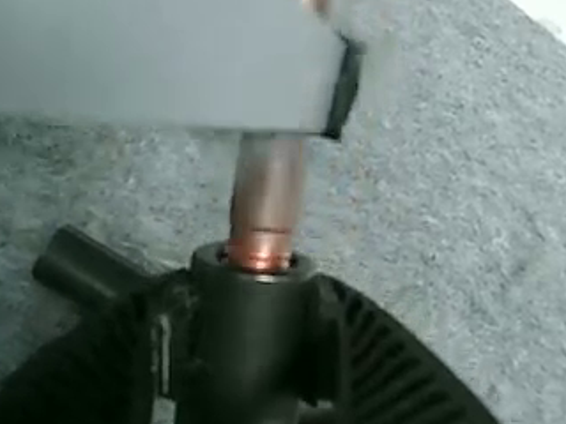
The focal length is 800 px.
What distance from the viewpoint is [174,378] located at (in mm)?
118

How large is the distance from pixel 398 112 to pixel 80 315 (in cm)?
17.8

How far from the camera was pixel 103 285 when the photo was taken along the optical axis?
0.221 meters

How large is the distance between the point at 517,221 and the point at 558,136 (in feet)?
0.257

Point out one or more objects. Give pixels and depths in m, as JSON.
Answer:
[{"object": "black sleeve", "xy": [239, 378], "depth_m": 0.119}]

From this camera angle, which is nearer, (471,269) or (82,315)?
(82,315)

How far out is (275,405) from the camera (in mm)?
122

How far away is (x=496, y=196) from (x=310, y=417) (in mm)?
158

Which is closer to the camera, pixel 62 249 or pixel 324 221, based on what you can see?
pixel 62 249

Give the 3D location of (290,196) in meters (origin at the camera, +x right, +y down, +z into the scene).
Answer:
(0.001, -0.002, 0.120)

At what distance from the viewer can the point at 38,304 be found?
0.734 ft

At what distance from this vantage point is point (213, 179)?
0.280m

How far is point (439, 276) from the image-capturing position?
0.290 meters

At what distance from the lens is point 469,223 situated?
31.7 cm

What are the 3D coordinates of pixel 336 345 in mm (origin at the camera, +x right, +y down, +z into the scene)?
(8, 19, 113)

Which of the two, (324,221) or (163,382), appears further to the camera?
(324,221)

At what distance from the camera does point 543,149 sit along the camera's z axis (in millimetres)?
373

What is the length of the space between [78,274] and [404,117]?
0.583 ft
